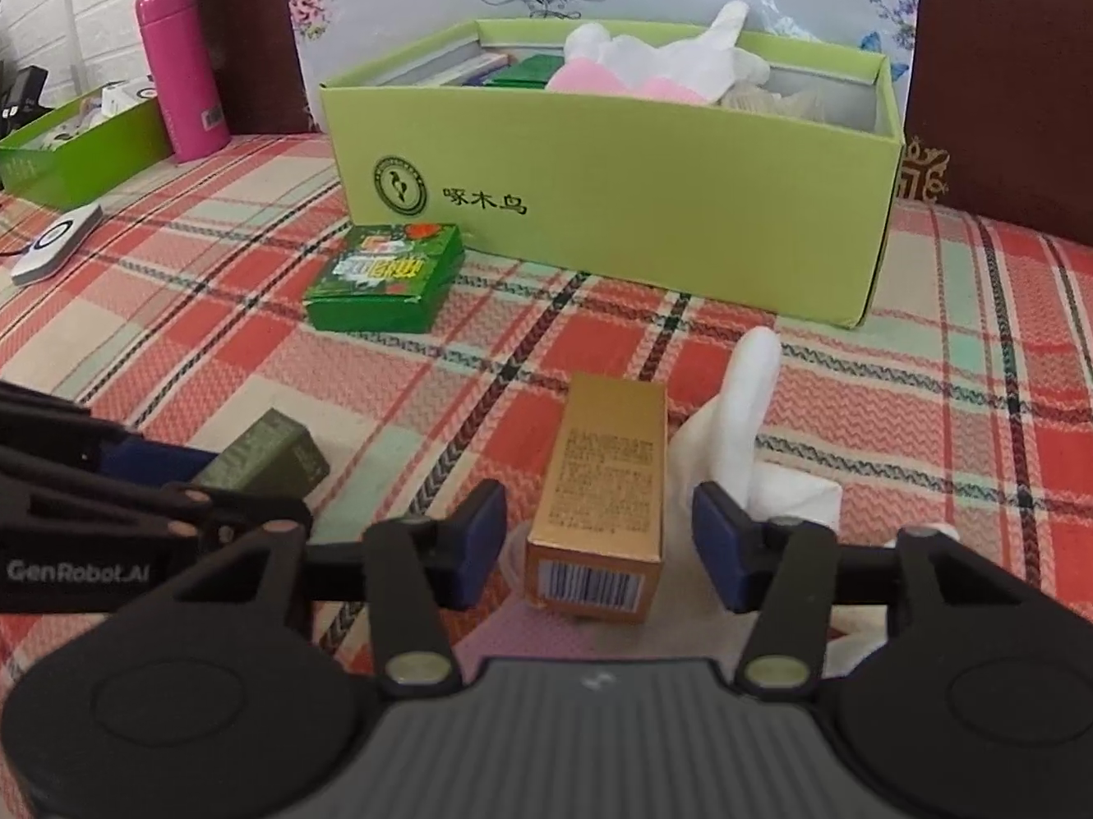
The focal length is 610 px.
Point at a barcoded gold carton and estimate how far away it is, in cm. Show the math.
Position in the image: (597, 533)
Edges: (543, 488), (662, 506)
Apparent size = √((662 − 543)² + (506 − 488)²) = 120 px
Actual size ≈ 2.6 cm
Depth = focal length × actual size ÷ apparent size = 610 × 2.6 ÷ 120 = 13.2 cm
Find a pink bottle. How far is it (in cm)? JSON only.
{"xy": [168, 11], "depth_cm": 39.5}
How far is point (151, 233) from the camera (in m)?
0.35
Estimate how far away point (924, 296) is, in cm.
26.5
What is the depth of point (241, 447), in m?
0.17
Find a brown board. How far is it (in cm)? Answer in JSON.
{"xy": [1063, 11], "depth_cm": 24.3}
